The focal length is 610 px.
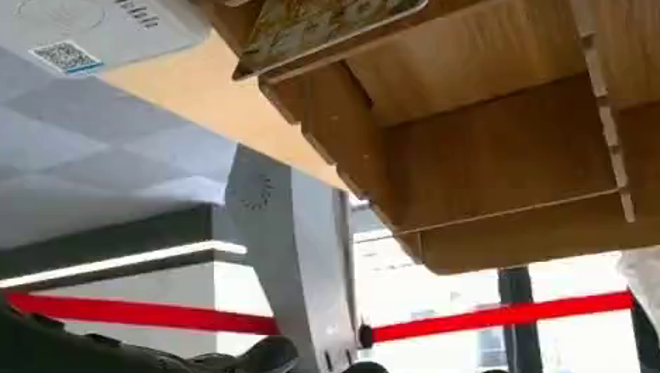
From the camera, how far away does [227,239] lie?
3380mm

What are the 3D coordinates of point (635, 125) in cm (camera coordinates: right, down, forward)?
(13.1, -2.6, 25.7)

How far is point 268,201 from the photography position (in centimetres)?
143.8

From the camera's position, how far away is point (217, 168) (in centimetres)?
283.3

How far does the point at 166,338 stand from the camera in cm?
334.6

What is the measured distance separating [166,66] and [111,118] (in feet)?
6.431

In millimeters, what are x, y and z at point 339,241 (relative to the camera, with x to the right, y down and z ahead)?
(28, 149, 1625)

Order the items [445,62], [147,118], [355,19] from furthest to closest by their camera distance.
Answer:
[147,118] → [445,62] → [355,19]

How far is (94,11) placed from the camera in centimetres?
25.6

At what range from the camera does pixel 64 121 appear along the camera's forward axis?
7.166ft

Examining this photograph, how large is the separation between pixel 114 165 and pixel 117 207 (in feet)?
2.192

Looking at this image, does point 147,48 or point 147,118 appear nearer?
point 147,48

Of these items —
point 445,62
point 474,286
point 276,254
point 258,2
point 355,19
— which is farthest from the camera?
point 474,286

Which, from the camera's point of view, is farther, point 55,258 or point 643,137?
point 55,258

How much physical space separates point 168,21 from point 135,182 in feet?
9.054

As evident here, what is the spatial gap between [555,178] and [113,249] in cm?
362.1

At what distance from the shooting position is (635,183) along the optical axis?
0.251 m

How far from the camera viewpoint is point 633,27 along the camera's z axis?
0.225m

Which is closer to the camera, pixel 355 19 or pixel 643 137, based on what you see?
pixel 355 19

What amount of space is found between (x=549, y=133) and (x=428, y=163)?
0.176ft

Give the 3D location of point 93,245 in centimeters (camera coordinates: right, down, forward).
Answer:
(-139.9, 35.8, 366.7)

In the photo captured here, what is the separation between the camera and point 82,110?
83.03 inches

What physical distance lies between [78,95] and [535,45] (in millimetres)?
1982
